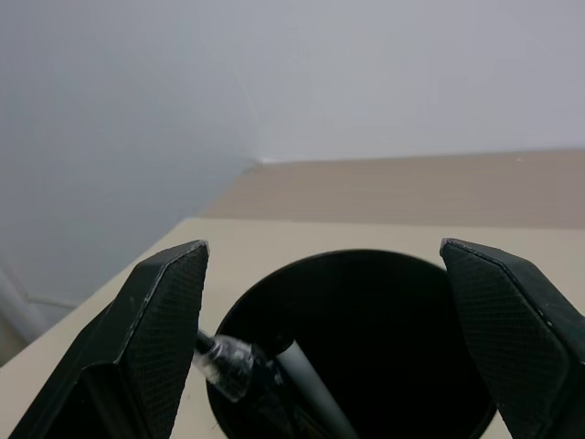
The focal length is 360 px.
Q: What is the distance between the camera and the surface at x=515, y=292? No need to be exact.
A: 7cm.
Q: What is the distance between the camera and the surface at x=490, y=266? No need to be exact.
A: 8cm.
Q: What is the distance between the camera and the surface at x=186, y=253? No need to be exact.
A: 9cm.
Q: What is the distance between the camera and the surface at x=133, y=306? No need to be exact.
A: 6cm.
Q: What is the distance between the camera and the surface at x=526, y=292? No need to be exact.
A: 7cm.
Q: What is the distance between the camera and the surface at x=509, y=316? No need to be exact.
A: 7cm.
